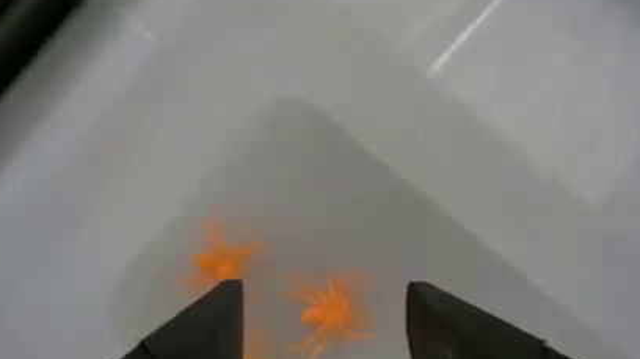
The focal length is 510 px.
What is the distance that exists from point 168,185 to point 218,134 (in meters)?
0.03

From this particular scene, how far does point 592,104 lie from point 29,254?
202 mm

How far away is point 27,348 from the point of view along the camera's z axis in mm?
171

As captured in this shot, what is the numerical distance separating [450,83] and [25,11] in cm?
14.7

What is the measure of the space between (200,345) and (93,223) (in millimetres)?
122

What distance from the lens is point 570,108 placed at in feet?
0.58

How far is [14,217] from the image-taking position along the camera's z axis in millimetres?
176

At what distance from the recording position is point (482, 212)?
0.17 meters

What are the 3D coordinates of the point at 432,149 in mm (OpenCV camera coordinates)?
(37, -10, 176)

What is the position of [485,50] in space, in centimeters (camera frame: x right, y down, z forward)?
(5.5, -4.3, 18.0)

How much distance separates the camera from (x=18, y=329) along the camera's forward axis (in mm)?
172

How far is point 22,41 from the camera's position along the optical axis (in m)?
0.17

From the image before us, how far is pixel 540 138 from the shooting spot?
0.18 m

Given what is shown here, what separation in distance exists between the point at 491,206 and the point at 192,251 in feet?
0.34

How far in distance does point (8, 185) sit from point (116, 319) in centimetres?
6.4

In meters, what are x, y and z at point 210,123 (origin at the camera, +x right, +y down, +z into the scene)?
(-0.039, -0.020, 0.178)

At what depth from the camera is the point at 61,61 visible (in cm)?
18.2

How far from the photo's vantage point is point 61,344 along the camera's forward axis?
0.17 meters
